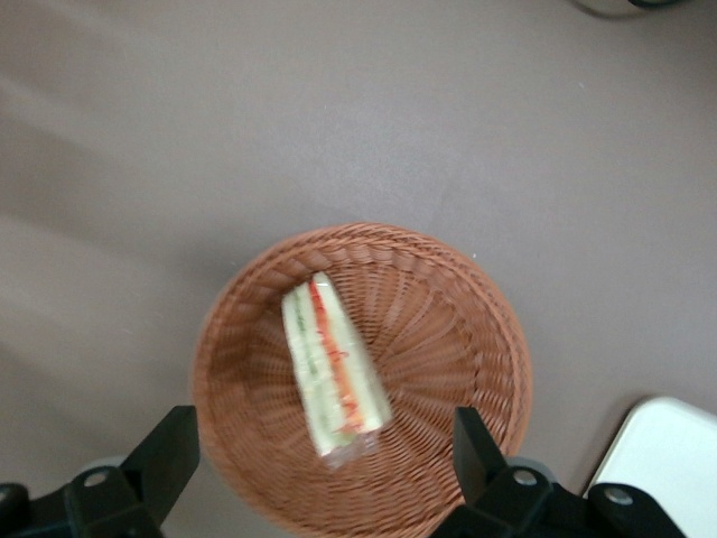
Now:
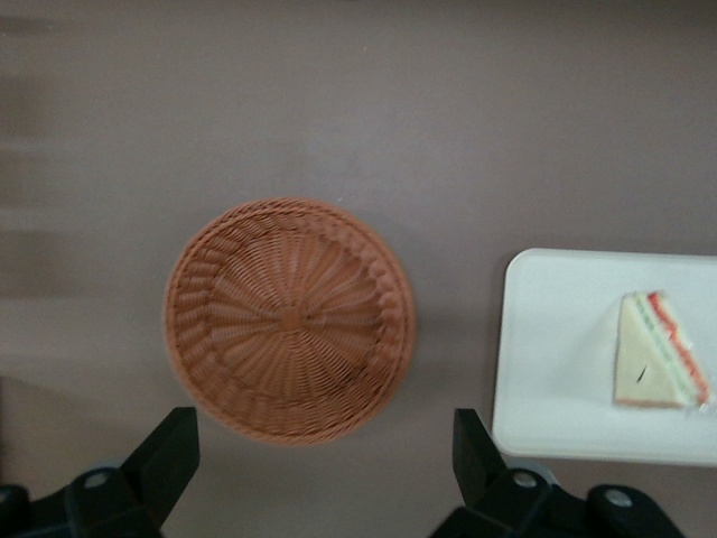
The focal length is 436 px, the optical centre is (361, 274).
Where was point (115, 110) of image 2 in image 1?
[237, 29]
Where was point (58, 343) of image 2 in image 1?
[42, 295]
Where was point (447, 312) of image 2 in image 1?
[541, 433]
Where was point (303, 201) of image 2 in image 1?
[449, 251]
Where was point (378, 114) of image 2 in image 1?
[562, 172]
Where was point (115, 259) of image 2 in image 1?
[160, 218]
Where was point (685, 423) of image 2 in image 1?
out of view
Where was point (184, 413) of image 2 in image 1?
on the gripper
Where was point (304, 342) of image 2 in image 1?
hidden
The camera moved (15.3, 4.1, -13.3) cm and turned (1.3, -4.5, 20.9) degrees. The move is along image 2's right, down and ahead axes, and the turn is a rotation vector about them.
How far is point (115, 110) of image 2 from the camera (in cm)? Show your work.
Match in image 1: (237, 29)
Lens distortion: small
Corrected for the turn = (237, 29) rotated by (-1.3, 4.5, -20.9) degrees = (200, 100)
Parallax in x = 200 - 115 = 85 px
Pixels from centre = 200 - 361 = -161 px
Depth = (focal length * move right - pixels from centre * move ahead) / parallax = (436 * 15.3 - (-161) * (-13.3)) / 85 = (6670.8 - 2141.3) / 85 = 4529.5 / 85 = 53.3 cm
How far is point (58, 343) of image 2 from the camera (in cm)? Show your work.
Match in image 1: (42, 295)
Lens distortion: small
Corrected for the turn = (42, 295) rotated by (-1.3, 4.5, -20.9) degrees = (118, 405)
Parallax in y = 405 - 343 = 62 px
Pixels from centre = 405 - 274 = 131 px
Depth = (focal length * move down - pixels from centre * move ahead) / parallax = (436 * 4.1 - 131 * (-13.3)) / 62 = (1787.6 - (-1742.3)) / 62 = 3529.9 / 62 = 56.9 cm
